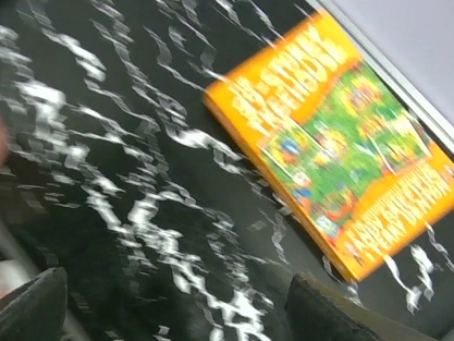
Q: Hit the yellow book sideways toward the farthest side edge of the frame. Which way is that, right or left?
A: Left
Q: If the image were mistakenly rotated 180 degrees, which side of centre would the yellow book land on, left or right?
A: Left
